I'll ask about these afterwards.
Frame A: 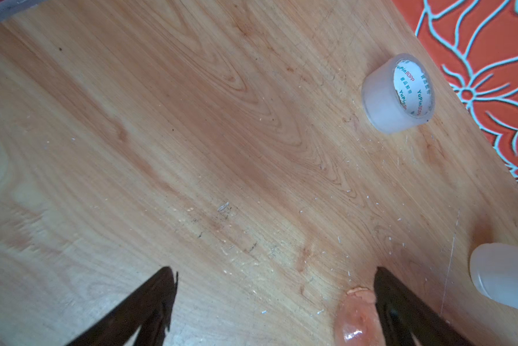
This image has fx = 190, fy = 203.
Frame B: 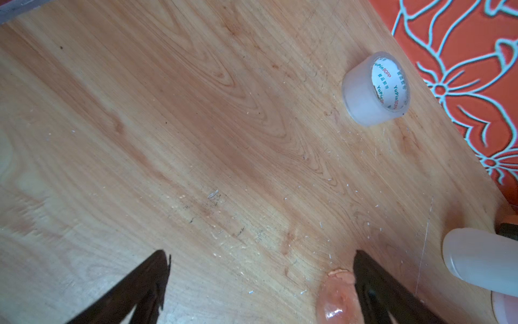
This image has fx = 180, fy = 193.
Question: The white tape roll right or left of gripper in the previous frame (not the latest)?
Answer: right

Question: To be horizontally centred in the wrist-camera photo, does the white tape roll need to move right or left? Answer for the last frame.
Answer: left

